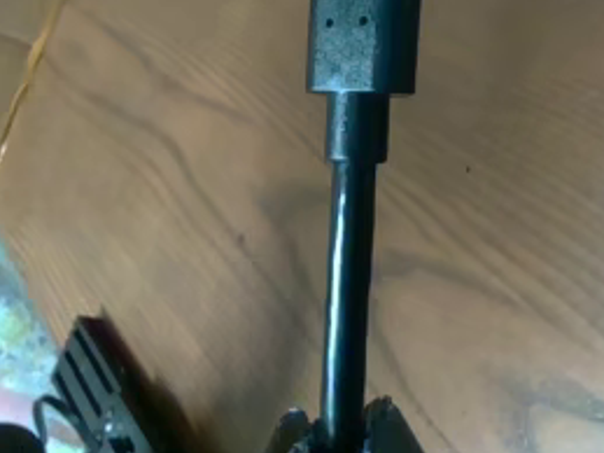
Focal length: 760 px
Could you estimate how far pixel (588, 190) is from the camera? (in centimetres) 32.4cm
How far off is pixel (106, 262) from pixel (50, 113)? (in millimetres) 242mm
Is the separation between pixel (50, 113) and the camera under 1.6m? Yes
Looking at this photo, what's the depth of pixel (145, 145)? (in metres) 0.625m
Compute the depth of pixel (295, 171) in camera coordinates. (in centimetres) 47.4cm
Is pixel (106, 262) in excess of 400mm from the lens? Yes
